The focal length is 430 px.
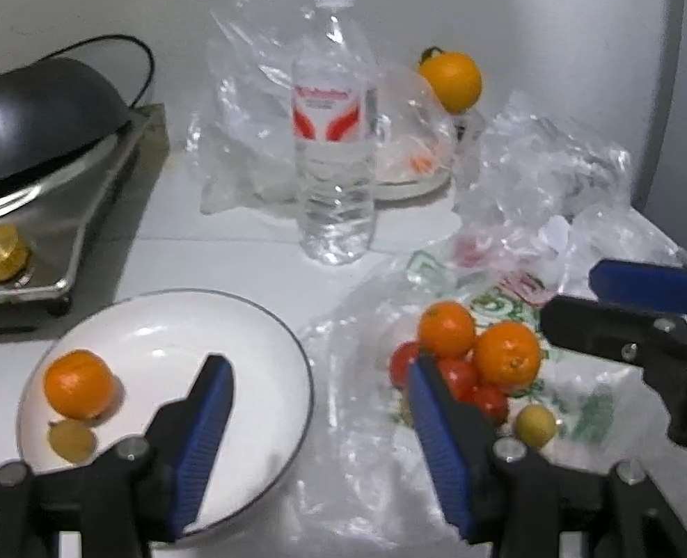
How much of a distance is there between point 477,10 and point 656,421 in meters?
0.627

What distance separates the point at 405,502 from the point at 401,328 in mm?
121

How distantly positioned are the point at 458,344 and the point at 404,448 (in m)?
0.072

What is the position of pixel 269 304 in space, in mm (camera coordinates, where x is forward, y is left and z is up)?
(325, 57, -20)

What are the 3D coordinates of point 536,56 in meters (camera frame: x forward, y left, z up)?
(0.621, -0.345, 0.383)

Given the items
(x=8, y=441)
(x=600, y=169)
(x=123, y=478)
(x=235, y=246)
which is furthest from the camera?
(x=235, y=246)

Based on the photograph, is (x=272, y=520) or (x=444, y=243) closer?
(x=272, y=520)

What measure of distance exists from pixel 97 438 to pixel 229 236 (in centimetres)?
24.0

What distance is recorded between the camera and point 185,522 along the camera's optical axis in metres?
0.069

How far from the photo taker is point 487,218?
1.086ft

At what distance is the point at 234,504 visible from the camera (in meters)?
0.183

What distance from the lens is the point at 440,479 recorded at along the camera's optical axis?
8.6cm

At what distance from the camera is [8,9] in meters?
0.411

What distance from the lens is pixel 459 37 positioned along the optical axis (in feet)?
1.933

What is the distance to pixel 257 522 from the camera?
185 millimetres

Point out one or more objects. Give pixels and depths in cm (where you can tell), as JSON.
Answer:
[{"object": "cooktop", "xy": [21, 200], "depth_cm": 29.2}, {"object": "water bottle", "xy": [334, 125]}, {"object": "white plate", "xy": [250, 340], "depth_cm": 26.7}]

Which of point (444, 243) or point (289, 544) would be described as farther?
point (444, 243)

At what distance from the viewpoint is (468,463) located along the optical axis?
7.6 cm
